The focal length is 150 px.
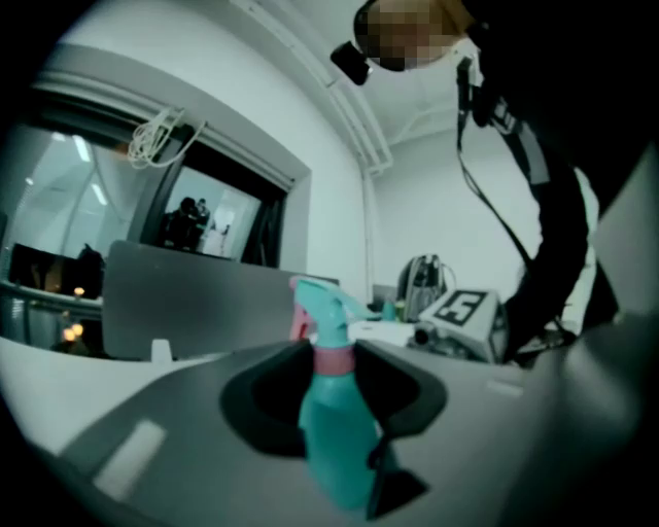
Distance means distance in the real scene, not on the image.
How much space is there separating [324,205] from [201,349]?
3.502ft

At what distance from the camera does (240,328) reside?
1.208 ft

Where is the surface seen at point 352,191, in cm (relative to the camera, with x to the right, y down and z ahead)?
(24.5, -80.5, 164.3)

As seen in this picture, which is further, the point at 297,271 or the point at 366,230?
the point at 366,230

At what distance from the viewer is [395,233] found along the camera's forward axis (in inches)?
79.26

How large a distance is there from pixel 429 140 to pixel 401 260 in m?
2.19

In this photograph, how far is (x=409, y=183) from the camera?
2.03m

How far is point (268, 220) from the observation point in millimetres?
1080

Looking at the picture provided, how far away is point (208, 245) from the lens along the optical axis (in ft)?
2.90

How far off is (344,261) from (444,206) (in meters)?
1.62

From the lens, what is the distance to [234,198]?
3.380 ft

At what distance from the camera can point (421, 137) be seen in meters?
2.04

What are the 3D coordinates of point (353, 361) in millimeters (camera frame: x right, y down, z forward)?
(15, 65, 92)

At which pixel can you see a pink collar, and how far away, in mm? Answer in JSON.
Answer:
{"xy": [332, 360], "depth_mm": 88}

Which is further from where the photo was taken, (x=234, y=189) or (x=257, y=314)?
(x=234, y=189)

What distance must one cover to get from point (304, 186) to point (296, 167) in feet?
0.49

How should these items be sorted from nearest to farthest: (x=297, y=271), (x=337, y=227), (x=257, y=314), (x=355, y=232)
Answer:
1. (x=257, y=314)
2. (x=297, y=271)
3. (x=337, y=227)
4. (x=355, y=232)

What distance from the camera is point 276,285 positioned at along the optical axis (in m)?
0.47
